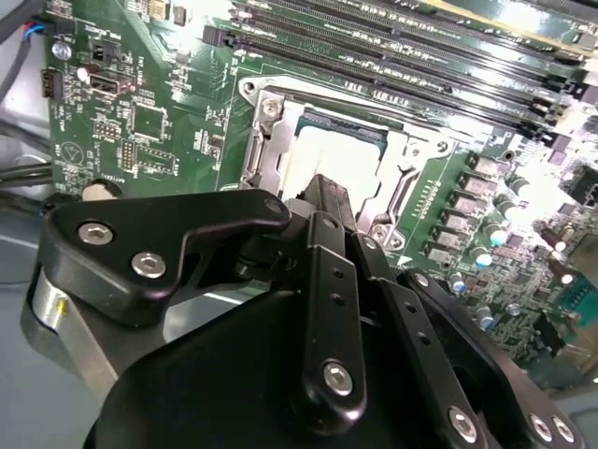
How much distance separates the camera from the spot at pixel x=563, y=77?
It's roughly 15.2 cm from the lens.
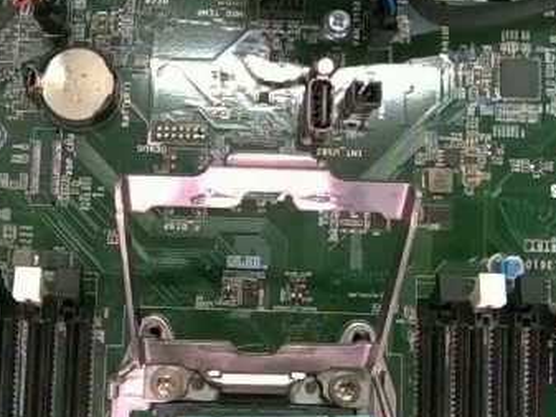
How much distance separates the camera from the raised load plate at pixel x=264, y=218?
It's roughly 18.1 cm from the lens.
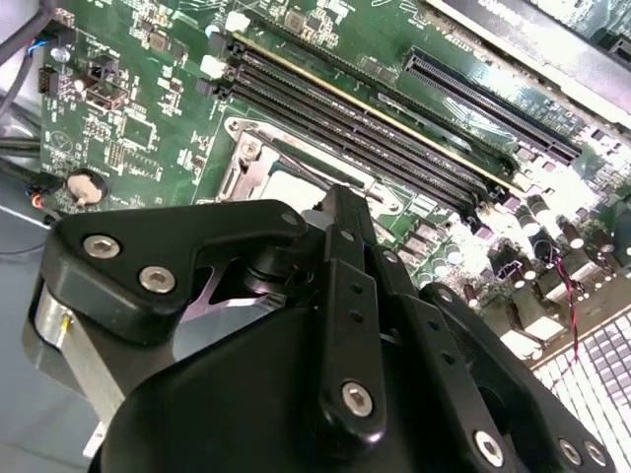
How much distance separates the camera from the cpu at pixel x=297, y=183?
It's roughly 20.5 cm from the lens.
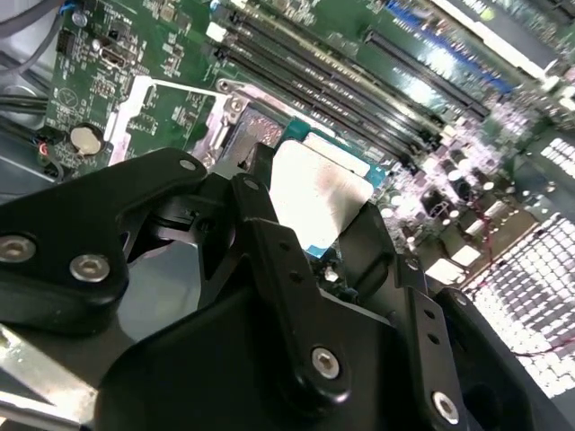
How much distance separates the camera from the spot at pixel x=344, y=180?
It's roughly 14.8 cm from the lens.
